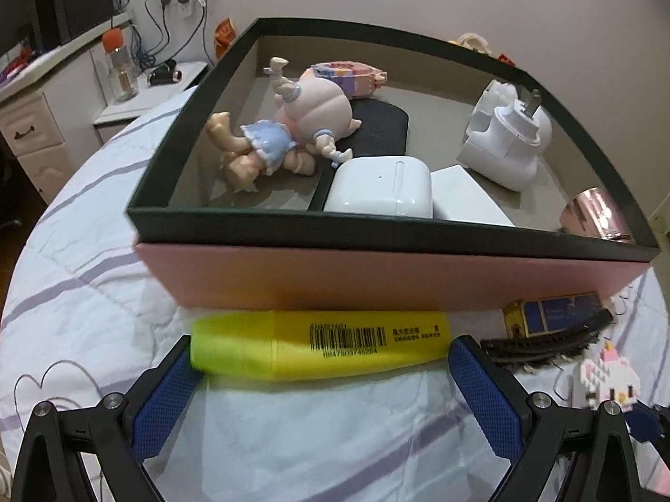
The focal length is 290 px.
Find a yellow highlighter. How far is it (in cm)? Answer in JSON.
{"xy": [250, 345], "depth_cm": 9.6}
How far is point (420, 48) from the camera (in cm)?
21.6
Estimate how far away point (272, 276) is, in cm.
9.2
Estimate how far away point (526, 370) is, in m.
0.108
